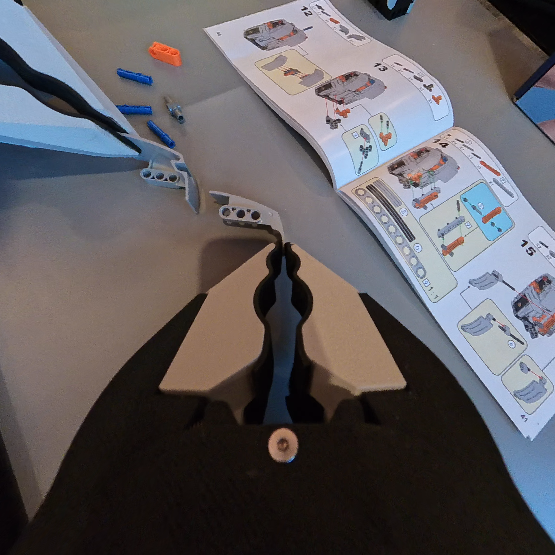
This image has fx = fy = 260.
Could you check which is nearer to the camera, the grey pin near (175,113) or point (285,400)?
Point (285,400)

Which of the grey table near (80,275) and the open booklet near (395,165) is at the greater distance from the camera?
The open booklet

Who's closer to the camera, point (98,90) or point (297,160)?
Point (98,90)

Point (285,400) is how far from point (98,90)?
190 mm

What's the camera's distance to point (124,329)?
143 mm

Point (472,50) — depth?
231 mm

